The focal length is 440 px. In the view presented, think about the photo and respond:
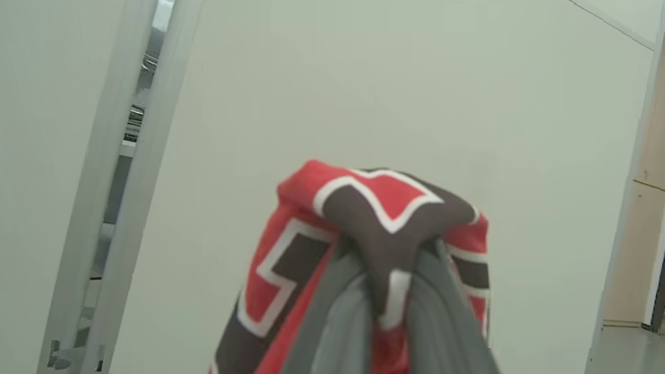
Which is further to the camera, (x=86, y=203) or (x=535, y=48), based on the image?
(x=535, y=48)

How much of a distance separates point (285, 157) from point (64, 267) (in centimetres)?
30.9

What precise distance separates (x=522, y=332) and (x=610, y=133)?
0.459 m

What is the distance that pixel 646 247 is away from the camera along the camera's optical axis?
327.8cm

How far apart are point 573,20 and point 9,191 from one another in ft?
3.158

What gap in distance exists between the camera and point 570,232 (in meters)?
0.879

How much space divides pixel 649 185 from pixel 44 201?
3891 mm

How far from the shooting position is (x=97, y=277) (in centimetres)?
60.3

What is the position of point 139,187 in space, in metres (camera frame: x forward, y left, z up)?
(0.601, 0.251, 0.000)

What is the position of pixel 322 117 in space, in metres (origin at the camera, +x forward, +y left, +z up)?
(0.665, 0.015, 0.104)

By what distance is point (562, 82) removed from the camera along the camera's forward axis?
823 mm

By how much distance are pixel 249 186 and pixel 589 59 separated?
2.371ft

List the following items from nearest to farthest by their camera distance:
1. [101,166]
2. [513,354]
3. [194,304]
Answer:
[101,166], [194,304], [513,354]

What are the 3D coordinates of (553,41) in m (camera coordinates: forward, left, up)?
(0.805, -0.431, 0.282)

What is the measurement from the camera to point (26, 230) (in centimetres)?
56.4

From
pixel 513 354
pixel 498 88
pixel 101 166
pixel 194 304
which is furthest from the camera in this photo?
pixel 513 354

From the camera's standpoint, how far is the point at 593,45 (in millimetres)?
842

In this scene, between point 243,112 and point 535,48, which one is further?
point 535,48

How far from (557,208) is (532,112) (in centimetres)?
20.6

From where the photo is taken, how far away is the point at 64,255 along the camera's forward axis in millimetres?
583

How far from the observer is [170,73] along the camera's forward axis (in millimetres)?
590

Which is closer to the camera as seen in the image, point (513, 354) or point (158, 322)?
point (158, 322)

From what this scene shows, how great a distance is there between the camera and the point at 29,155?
0.553 meters
